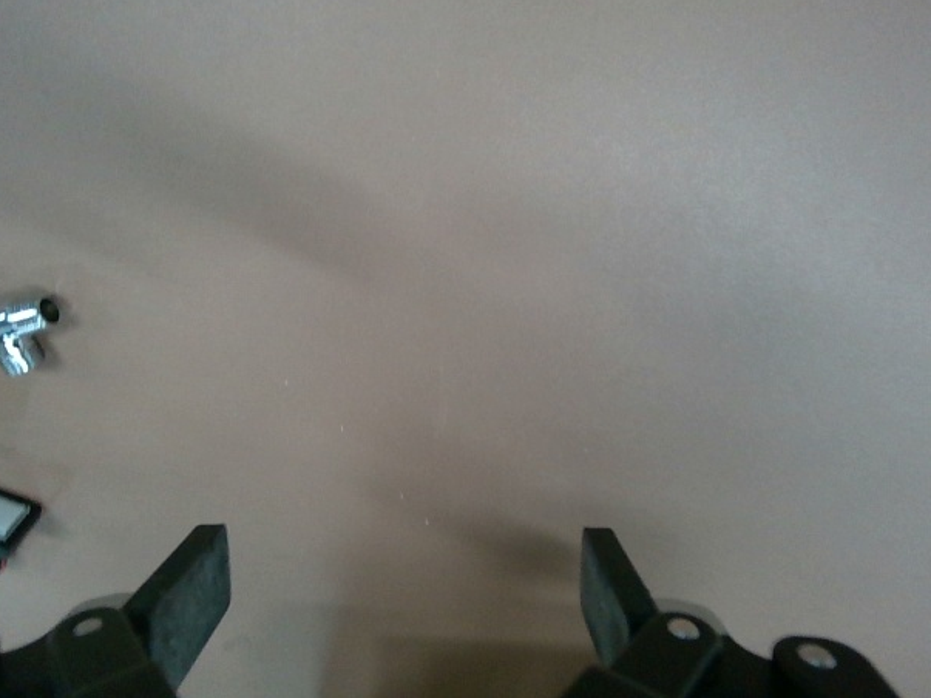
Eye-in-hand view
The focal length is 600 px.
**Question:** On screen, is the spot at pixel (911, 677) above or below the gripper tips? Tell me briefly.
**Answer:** The spot at pixel (911, 677) appears below the gripper tips in the picture.

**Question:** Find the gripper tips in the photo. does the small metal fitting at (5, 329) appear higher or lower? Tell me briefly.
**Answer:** In the photo, the small metal fitting at (5, 329) appears higher than the gripper tips.

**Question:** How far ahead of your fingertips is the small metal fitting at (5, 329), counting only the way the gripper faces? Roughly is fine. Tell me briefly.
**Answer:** Estimated 15 centimeters.

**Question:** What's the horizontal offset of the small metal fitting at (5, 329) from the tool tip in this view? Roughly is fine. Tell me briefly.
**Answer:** Around 21 centimeters left.

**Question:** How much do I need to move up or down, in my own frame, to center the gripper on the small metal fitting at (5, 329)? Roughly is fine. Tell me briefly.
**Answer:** Move 5 centimeters up.

